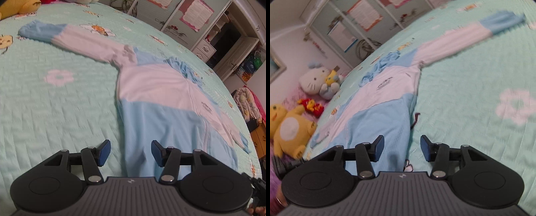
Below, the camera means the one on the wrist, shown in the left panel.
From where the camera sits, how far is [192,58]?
3.097ft

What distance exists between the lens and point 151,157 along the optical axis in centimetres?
16.3

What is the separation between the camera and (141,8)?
154.4cm

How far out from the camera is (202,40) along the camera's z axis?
171.1 cm

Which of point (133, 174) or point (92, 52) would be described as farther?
point (92, 52)

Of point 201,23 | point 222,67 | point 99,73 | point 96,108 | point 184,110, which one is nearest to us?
point 96,108

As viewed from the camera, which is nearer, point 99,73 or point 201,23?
point 99,73

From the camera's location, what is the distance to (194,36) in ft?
5.60

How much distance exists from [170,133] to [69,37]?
0.33 meters

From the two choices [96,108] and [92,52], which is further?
[92,52]

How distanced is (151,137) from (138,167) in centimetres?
5.5

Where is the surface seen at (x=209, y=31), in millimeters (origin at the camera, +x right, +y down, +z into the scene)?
(1464, -1504, 1575)

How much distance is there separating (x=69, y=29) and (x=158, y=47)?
452 millimetres

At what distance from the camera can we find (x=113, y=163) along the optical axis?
0.14m

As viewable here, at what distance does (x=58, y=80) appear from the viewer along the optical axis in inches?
6.74

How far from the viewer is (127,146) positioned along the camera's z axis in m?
0.16

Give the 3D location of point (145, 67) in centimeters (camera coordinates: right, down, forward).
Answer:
(4.0, -12.4, 32.7)

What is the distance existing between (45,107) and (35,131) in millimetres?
37

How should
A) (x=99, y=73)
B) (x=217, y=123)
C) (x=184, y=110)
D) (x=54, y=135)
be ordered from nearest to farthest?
(x=54, y=135)
(x=99, y=73)
(x=184, y=110)
(x=217, y=123)

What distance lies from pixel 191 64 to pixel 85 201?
891 mm

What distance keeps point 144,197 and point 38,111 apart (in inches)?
6.11

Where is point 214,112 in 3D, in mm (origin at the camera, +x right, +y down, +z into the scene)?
(325, 0, 405)

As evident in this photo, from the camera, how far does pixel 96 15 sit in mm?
524
